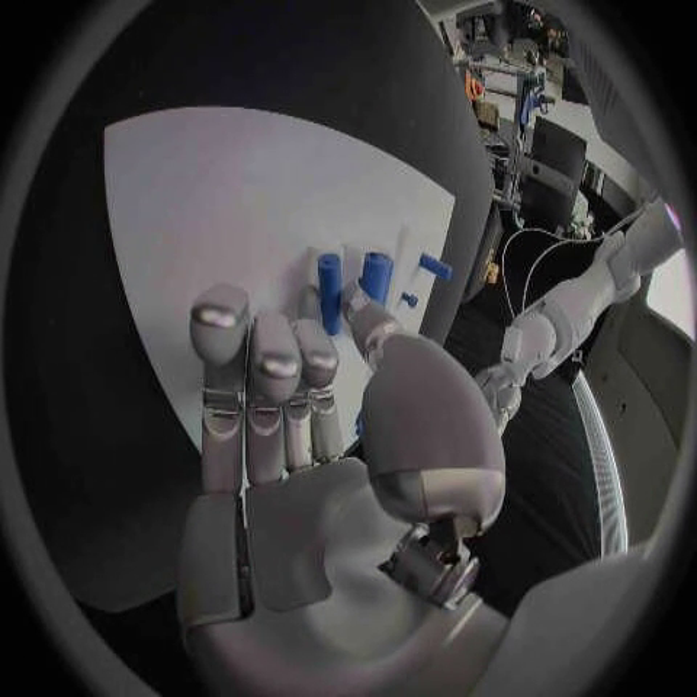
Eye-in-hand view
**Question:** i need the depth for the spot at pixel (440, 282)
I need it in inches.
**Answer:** 14.3 inches

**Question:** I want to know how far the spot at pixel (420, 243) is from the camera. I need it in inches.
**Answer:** 8.8 inches

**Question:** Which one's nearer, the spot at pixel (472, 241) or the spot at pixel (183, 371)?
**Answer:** the spot at pixel (183, 371)

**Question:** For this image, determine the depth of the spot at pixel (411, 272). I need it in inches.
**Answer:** 9.2 inches

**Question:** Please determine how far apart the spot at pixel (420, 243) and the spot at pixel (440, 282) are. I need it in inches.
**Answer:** 6.9 inches

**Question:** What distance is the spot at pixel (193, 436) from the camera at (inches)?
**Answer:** 4.6 inches

